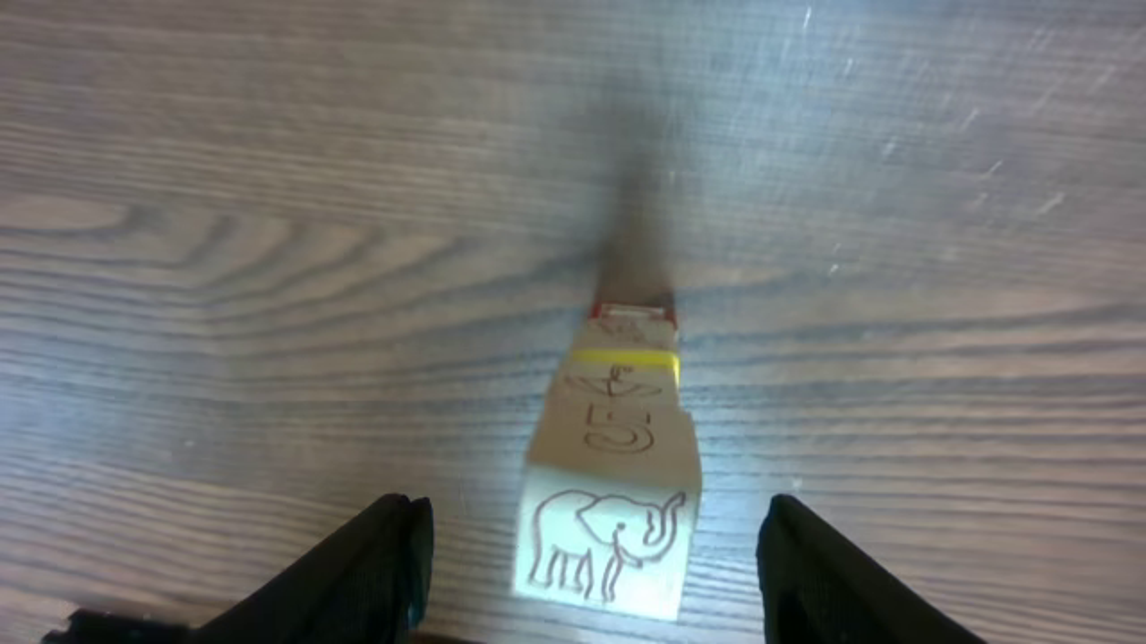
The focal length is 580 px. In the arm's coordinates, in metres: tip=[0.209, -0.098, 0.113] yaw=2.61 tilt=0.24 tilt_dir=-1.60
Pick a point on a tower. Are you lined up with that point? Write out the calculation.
Tower: at (609, 519)
Spot straight below the gripper: (575, 503)
Error right in the picture ≈ 0.006 m
Error up in the picture ≈ -0.002 m
Picture right, in the arm's axes = (cos(yaw), sin(yaw)) = (cos(2.61), sin(2.61)) = (-0.862, 0.507)
Picture up, in the arm's axes = (-sin(yaw), cos(yaw)) = (-0.507, -0.862)
Move = error right × picture right + error up × picture up = 0.006 × (-0.862, 0.507) + (-0.002) × (-0.507, -0.862) = (-0.004, 0.005) m
Goal = tip + move = (0.209, -0.098) + (-0.004, 0.005) = (0.205, -0.093) m
Length of the move = √((-0.004)² + 0.005²) = 0.006 m
Lined up (within 0.02 m)? 0.006 < 0.02, so yes
